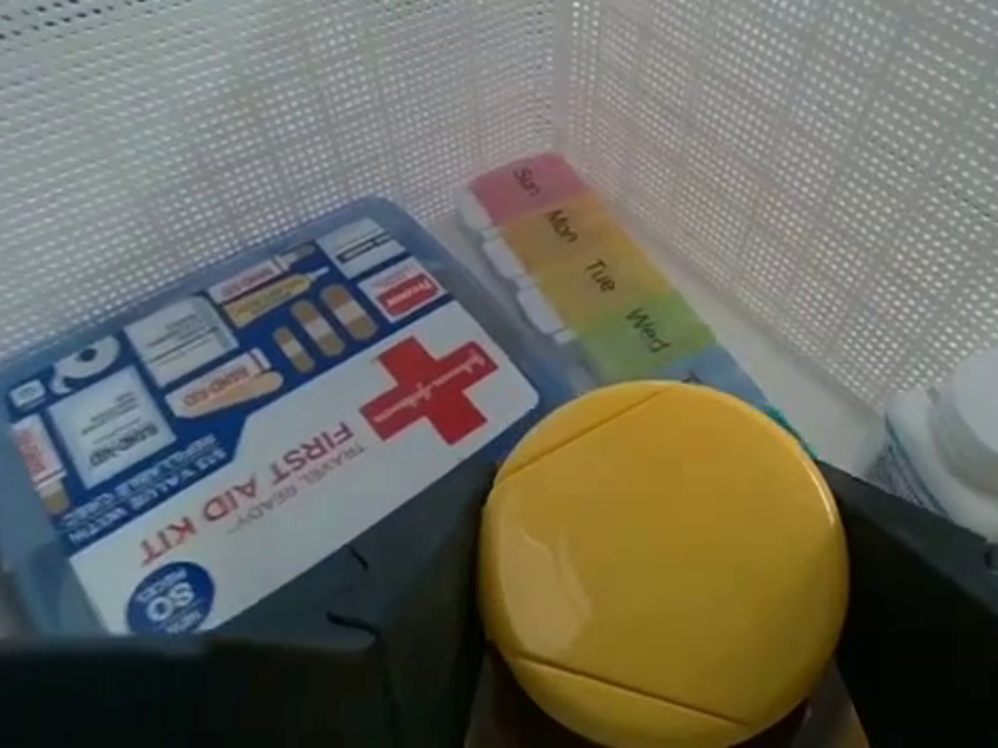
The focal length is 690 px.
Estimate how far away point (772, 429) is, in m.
0.089
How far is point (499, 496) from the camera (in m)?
0.086
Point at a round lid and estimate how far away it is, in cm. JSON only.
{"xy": [662, 566], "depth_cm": 8.1}
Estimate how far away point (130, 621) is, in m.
0.186
